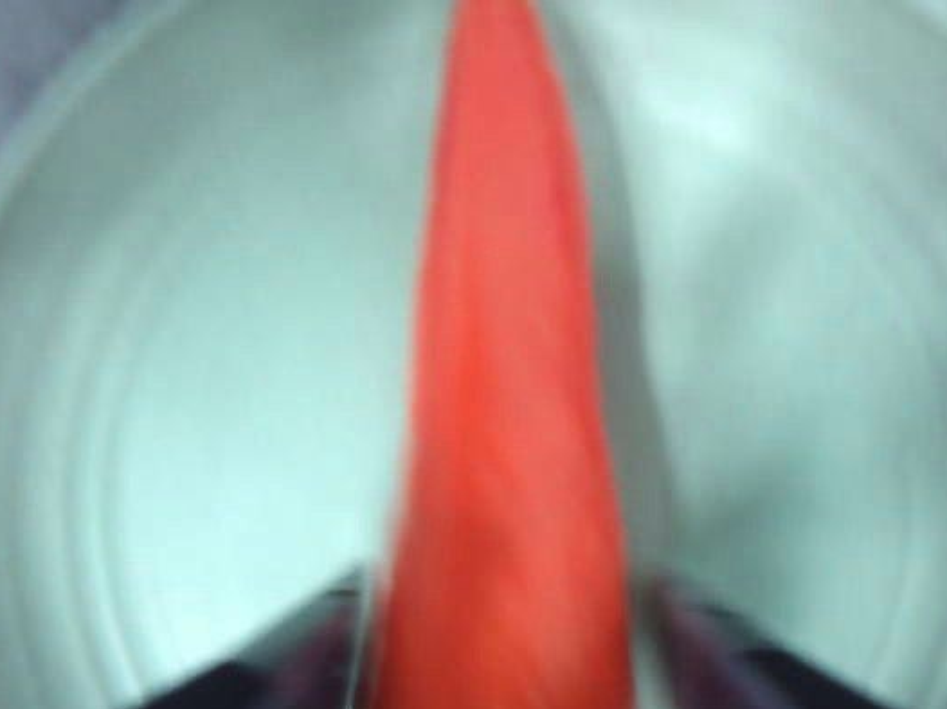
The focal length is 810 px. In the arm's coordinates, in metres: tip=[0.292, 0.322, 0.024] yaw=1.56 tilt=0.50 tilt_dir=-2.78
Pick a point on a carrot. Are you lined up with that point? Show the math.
Carrot: at (499, 448)
Where the gripper would land: (512, 586)
Gap right in the picture: about 0.004 m
Gap up in the picture: about 0.021 m
Picture right, in the arm's axes = (cos(yaw), sin(yaw)) = (cos(1.56), sin(1.56)) = (0.011, 1.000)
Picture up, in the arm's axes = (-sin(yaw), cos(yaw)) = (-1.000, 0.011)
Move = gap right * picture right + gap up * picture up = 0.004 * (0.011, 1.000) + 0.021 * (-1.000, 0.011) = (-0.021, 0.004) m
Goal = tip + move = (0.292, 0.322) + (-0.021, 0.004) = (0.271, 0.326) m
Length of the move = sqrt((-0.021)^2 + 0.004^2) = 0.021 m
Lined up (within 0.02 m)? 0.021 >= 0.02, so no
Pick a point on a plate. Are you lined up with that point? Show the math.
Plate: at (139, 360)
Where the gripper would land: (512, 586)
Gap right in the picture: about -0.078 m
Gap up in the picture: about 0.041 m
Picture right, in the arm's axes = (cos(yaw), sin(yaw)) = (cos(1.56), sin(1.56)) = (0.011, 1.000)
Picture up, in the arm's axes = (-sin(yaw), cos(yaw)) = (-1.000, 0.011)
Move = gap right * picture right + gap up * picture up = -0.078 * (0.011, 1.000) + 0.041 * (-1.000, 0.011) = (-0.042, -0.078) m
Goal = tip + move = (0.292, 0.322) + (-0.042, -0.078) = (0.250, 0.244) m
Length of the move = sqrt((-0.042)^2 + (-0.078)^2) = 0.089 m
Lined up (within 0.02 m)? 0.089 >= 0.02, so no
